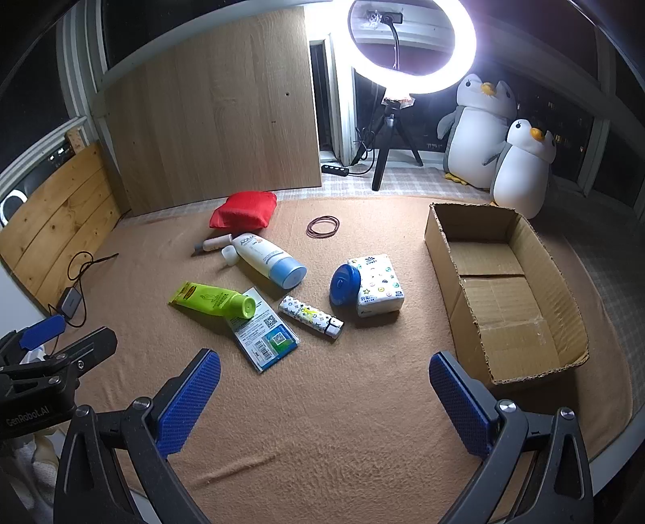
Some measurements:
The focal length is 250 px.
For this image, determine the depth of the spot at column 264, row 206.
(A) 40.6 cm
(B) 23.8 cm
A
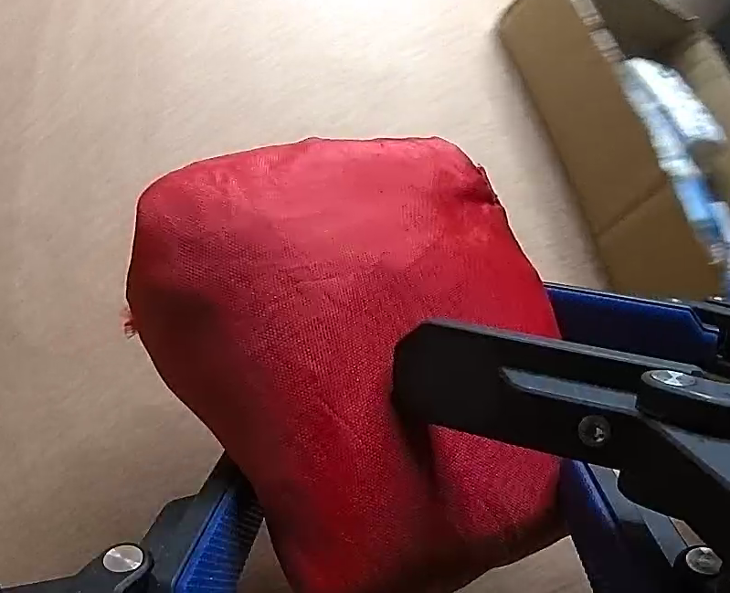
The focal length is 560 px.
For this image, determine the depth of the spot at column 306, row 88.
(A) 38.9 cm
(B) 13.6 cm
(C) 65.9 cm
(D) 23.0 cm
D
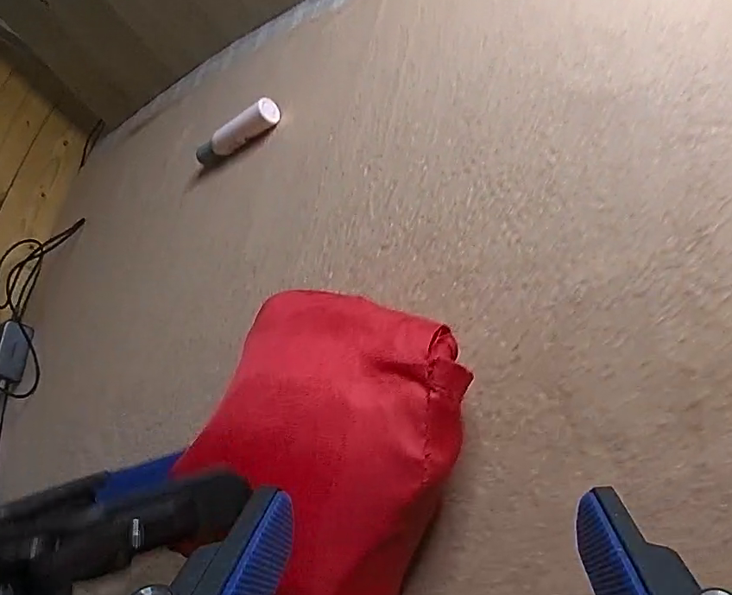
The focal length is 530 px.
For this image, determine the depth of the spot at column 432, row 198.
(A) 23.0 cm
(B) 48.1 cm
A
